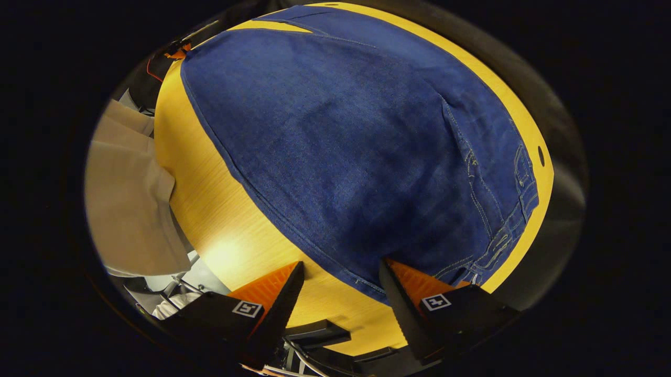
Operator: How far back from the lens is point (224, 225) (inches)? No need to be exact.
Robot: 5 inches
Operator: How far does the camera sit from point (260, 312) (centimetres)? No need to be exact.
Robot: 6 centimetres
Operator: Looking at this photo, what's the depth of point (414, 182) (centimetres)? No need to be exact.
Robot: 12 centimetres
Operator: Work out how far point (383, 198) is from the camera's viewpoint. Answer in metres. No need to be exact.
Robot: 0.12 metres
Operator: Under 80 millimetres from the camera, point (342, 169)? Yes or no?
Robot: no
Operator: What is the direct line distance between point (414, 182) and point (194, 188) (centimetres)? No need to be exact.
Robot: 20 centimetres
